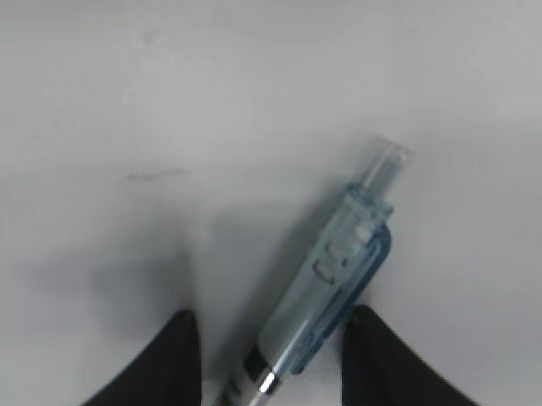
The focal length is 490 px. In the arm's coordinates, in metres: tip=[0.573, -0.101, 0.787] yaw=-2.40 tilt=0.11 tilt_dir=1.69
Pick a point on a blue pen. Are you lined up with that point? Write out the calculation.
Blue pen: pixel (324, 290)
Spot straight below the gripper: (269, 324)
Gap right in the image ~ 0.012 m
Gap up in the image ~ 0.016 m
Image right, in the arm's axes = (cos(yaw), sin(yaw)) = (cos(-2.40), sin(-2.40)) = (-0.737, -0.675)
Image up, in the arm's axes = (-sin(yaw), cos(yaw)) = (0.675, -0.737)
Move = gap right * image right + gap up * image up = 0.012 * (-0.737, -0.675) + 0.016 * (0.675, -0.737) = (0.002, -0.020) m
Target = tip + move = (0.573, -0.101) + (0.002, -0.020) = (0.575, -0.121) m
Length of the move = sqrt(0.002**2 + (-0.020)**2) = 0.02010 m
Lined up (within 0.02 m)? 0.02010 >= 0.02, so no
